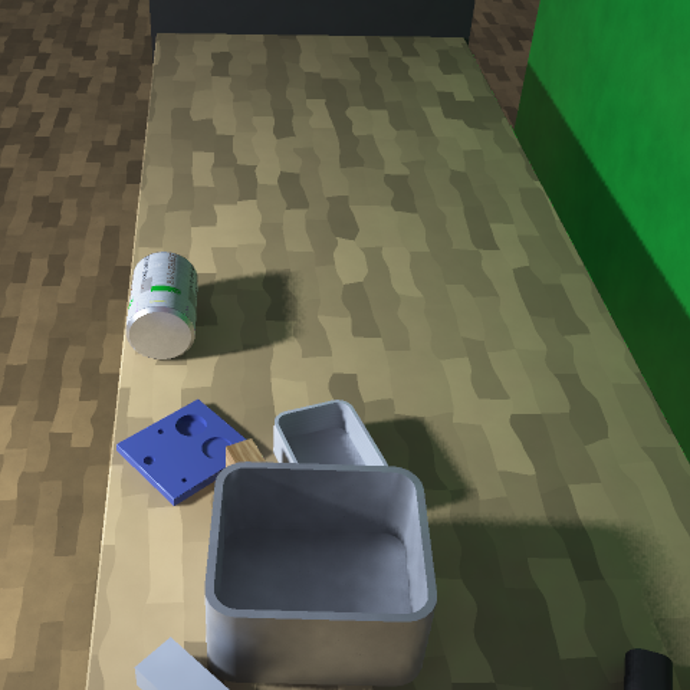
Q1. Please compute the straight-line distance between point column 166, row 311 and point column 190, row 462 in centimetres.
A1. 17.4 centimetres

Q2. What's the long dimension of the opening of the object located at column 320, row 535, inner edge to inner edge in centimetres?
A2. 16.2 centimetres

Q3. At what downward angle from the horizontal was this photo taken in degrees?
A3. 39°

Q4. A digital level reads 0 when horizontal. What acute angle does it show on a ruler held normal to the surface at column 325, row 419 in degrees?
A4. 0°

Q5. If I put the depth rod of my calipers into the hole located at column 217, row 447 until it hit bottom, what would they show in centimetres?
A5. 0.3 centimetres

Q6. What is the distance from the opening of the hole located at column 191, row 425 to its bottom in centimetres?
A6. 0.8 centimetres

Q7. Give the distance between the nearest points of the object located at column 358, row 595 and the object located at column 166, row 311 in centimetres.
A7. 23.9 centimetres

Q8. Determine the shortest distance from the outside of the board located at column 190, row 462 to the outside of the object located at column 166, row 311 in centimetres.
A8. 7.2 centimetres

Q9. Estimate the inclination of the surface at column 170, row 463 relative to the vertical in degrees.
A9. 90°

